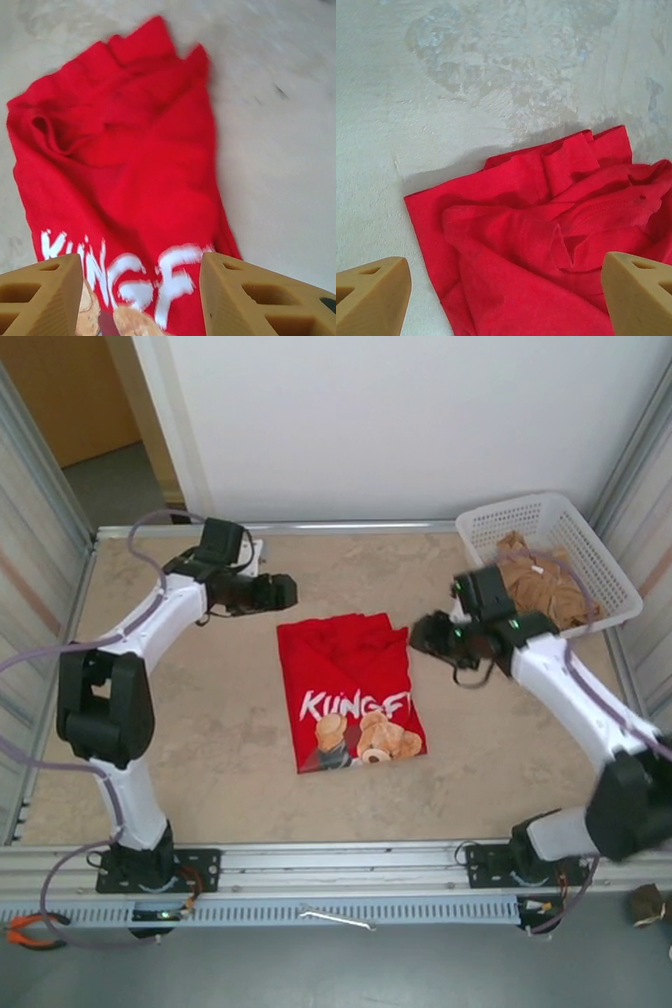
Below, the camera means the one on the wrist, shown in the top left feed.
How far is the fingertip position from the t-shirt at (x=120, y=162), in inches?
7.1

